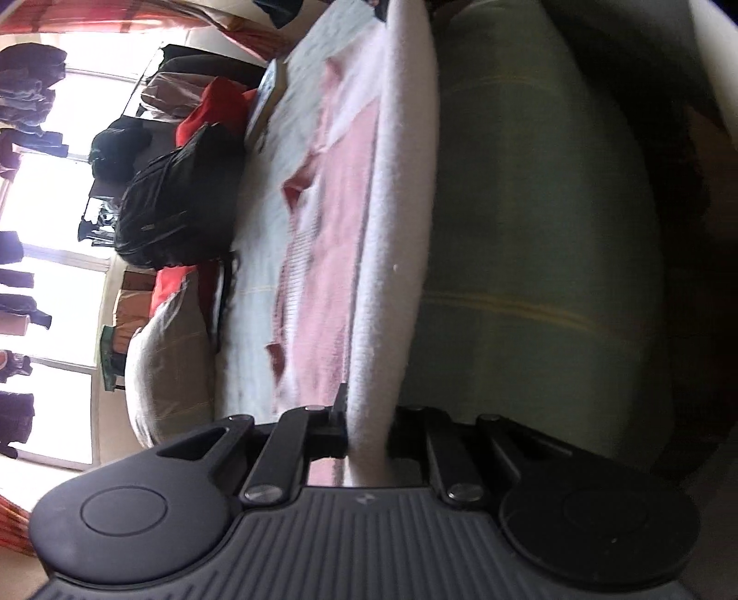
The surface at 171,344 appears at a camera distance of sixty-eight centimetres.
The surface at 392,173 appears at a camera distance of ten centimetres.
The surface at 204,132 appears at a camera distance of sixty-five centimetres.
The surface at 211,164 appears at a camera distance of sixty-seven centimetres.
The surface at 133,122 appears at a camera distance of one hundred thirty-nine centimetres.
